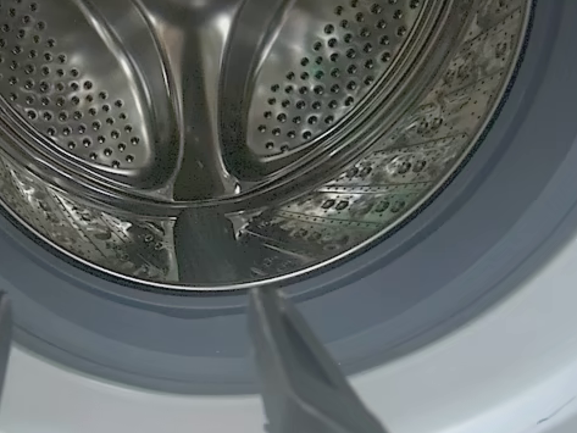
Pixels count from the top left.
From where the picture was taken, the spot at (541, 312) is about 34.7 cm away.
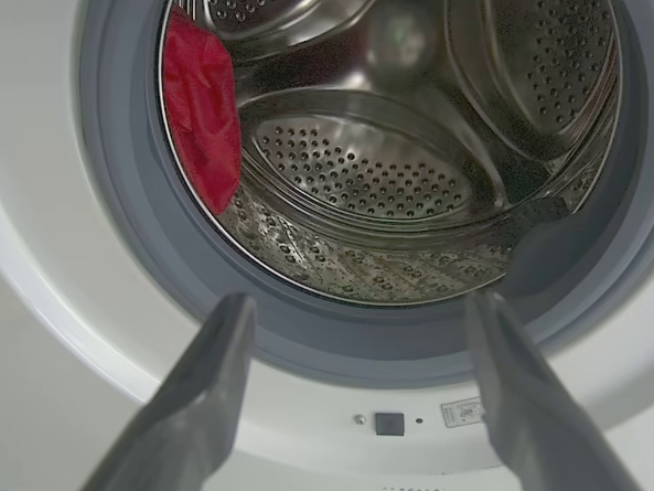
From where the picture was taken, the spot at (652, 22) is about 25.3 cm away.
